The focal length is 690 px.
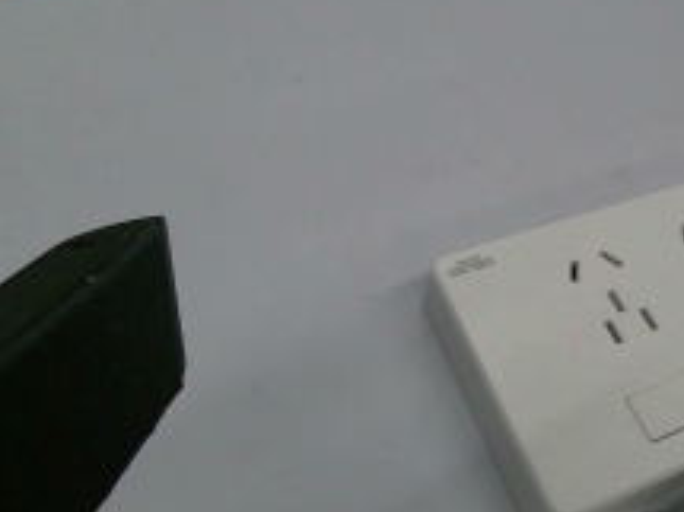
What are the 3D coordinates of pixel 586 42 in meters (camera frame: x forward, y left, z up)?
(0.312, -0.116, 0.102)

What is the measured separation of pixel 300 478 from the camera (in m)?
0.204

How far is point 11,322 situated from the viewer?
0.073 m

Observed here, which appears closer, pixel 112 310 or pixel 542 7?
pixel 112 310

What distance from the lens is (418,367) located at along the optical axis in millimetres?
221

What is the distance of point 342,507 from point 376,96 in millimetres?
168

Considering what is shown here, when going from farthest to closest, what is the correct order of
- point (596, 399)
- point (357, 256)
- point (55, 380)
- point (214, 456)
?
point (357, 256) → point (214, 456) → point (596, 399) → point (55, 380)

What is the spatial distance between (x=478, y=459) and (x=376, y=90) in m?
0.163

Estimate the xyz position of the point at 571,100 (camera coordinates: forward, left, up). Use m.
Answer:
(0.291, -0.100, 0.069)

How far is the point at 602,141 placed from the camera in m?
0.276

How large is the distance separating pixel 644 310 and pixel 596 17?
18.5cm

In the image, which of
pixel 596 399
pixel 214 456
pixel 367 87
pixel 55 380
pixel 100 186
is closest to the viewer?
pixel 55 380

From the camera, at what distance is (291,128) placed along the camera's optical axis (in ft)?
0.932

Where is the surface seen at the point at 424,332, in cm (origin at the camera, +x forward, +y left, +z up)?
(22.9, -2.8, -2.5)

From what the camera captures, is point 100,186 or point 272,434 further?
point 100,186

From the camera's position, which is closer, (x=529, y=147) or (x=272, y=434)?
(x=272, y=434)

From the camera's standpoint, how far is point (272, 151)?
27.7 centimetres

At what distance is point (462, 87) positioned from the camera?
0.296m

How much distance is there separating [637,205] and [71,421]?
0.199 m

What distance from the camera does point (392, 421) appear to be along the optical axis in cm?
21.2

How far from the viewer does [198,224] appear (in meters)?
0.257

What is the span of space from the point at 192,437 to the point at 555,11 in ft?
0.837

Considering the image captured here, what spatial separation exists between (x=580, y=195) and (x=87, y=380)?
0.220m
